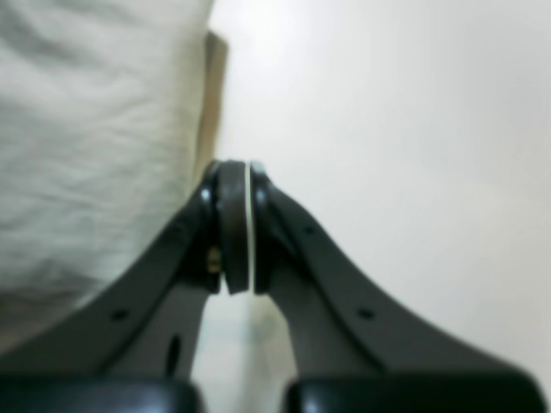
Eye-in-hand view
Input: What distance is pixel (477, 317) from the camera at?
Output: around 16.5 cm
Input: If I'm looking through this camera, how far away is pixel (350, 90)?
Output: around 17.0 cm
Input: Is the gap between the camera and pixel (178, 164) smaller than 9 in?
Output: yes
